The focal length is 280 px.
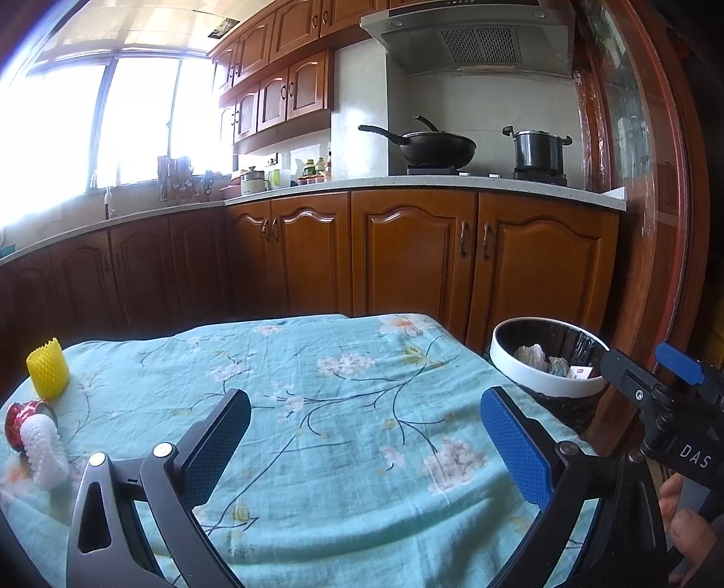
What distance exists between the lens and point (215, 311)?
1.424 m

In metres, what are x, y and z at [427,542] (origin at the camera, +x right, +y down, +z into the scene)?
(0.047, 0.168, 0.145)

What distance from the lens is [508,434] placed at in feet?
0.272

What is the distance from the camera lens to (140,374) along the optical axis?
344 mm

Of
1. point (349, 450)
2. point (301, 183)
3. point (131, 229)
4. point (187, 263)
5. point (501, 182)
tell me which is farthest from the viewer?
point (301, 183)

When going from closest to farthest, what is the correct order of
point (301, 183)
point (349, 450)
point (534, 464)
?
point (534, 464) → point (349, 450) → point (301, 183)

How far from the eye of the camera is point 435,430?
0.262m

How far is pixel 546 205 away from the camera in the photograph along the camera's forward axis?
0.680m

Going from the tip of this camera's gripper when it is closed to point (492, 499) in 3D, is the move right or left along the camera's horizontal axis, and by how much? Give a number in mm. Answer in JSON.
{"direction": "right", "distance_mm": 106}

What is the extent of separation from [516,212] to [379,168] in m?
0.648

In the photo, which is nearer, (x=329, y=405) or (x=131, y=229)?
(x=329, y=405)

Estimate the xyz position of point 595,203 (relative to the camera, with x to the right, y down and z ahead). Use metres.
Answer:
(0.694, -0.305, 0.586)

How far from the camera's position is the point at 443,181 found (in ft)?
2.694

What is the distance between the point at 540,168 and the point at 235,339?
114.0cm

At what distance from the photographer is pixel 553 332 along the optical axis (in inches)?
17.28

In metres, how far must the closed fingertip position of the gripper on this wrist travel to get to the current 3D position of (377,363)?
0.271

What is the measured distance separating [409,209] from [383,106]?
57.5 cm

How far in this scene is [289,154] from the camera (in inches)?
68.00

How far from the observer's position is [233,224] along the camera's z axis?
1386mm

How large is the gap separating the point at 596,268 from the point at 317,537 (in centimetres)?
94.3

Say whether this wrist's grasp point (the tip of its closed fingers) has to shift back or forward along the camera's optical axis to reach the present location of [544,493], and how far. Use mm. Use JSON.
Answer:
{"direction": "back", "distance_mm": 78}

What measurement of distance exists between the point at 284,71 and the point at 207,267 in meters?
1.241

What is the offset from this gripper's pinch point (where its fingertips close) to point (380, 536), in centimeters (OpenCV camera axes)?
(1.4, 13.3, 2.5)

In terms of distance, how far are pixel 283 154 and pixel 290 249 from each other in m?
0.993

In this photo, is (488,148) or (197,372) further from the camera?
(488,148)

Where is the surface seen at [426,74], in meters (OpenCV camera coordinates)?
(0.357, -1.286, 1.155)

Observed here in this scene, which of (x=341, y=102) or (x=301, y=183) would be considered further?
(x=301, y=183)
